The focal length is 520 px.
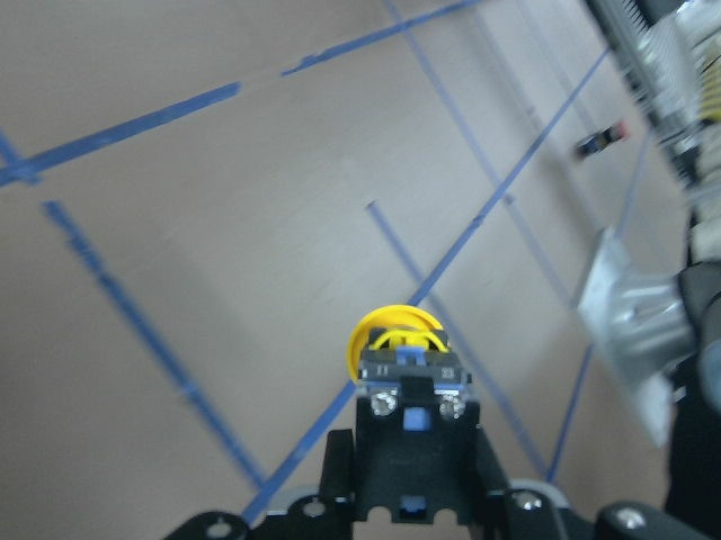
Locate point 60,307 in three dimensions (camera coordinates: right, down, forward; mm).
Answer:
(-163, 19, 280)

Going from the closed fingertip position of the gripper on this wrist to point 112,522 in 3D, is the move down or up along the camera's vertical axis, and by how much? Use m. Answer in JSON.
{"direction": "down", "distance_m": 0.070}

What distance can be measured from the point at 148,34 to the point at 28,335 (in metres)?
0.23

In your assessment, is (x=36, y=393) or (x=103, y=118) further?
(x=103, y=118)

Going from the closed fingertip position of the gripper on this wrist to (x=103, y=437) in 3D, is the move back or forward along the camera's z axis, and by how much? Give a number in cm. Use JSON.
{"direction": "forward", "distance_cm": 11.4}

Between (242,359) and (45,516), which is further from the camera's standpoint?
(242,359)

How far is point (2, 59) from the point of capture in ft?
0.99

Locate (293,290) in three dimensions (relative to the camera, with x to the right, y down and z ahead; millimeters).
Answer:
(-53, 14, 393)

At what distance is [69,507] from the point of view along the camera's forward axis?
9.98 inches

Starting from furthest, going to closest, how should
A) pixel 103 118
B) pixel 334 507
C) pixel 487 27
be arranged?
pixel 487 27 → pixel 103 118 → pixel 334 507

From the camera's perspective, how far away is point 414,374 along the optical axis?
0.14 m

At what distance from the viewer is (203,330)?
1.092 feet

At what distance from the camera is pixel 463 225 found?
0.59 metres

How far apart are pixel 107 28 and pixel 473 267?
15.98 inches

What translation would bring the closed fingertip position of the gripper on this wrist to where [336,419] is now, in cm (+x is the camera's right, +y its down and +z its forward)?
(-3.2, 5.0, 22.1)

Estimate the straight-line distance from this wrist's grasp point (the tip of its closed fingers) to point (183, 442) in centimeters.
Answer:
18.8

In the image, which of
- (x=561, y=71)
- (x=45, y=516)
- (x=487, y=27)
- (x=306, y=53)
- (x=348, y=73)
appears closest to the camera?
(x=45, y=516)

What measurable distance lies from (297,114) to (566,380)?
1.471ft

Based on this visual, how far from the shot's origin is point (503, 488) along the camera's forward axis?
11.6 centimetres

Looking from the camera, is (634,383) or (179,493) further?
(634,383)

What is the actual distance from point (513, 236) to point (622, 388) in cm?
28.2

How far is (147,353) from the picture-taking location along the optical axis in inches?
11.97

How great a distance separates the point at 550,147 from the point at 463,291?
1.434 feet

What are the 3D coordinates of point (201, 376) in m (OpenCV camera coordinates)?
(-0.100, 0.064, 0.322)

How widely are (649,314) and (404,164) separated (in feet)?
1.50

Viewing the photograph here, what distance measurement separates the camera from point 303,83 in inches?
18.97

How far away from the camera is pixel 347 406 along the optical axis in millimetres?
392
